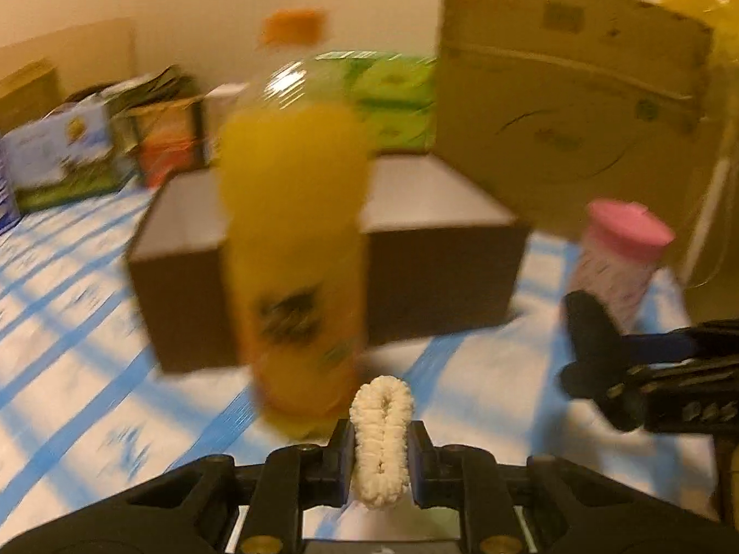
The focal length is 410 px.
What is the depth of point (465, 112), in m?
0.54
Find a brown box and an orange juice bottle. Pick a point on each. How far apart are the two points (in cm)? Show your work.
Brown box: at (446, 250), depth: about 32.4 cm
Orange juice bottle: at (294, 152), depth: about 17.5 cm
Gap in the image plane: about 9.5 cm
Depth gap = 32.4 - 17.5 = 14.9 cm
Distance = sqrt(gap in the image plane^2 + depth gap^2) = sqrt(9.5^2 + 14.9^2) = 17.7 cm
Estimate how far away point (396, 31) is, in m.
0.94
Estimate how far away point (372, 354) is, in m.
0.36
